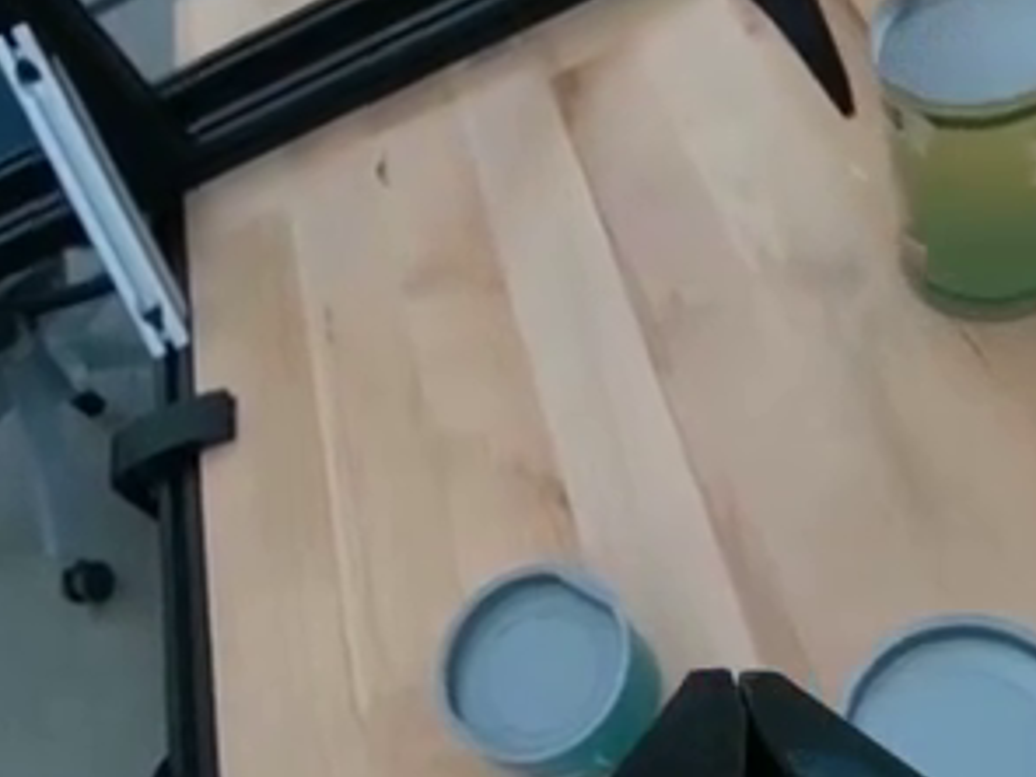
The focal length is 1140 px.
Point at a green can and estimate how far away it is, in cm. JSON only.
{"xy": [992, 19], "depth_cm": 32.5}
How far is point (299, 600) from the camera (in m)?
0.43
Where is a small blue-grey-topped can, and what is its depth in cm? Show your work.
Position in the image: (551, 684)
Edges: (476, 748), (617, 607)
Size in pixels = √((617 - 476)² + (748 - 607)²) = 199 px
Physical size ≈ 6.0 cm
Distance from the camera = focal length × physical size / size in pixels = 1140 × 6.0 / 199 = 34.4 cm
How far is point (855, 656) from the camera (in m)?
0.35
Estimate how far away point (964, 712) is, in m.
0.28
